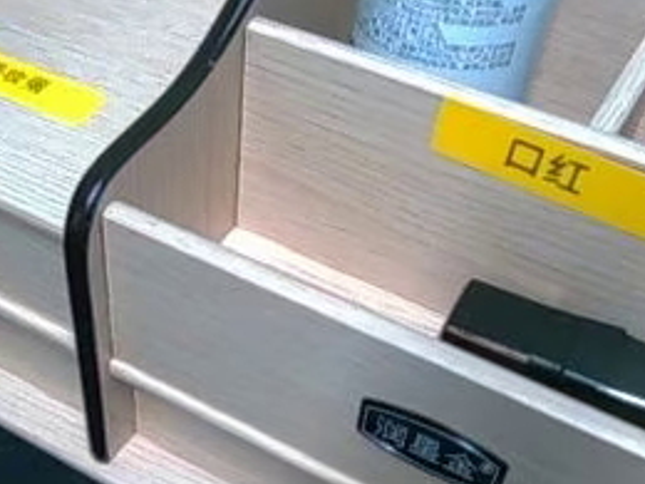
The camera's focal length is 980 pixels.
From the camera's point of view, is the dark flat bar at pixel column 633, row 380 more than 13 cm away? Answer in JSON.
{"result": true}
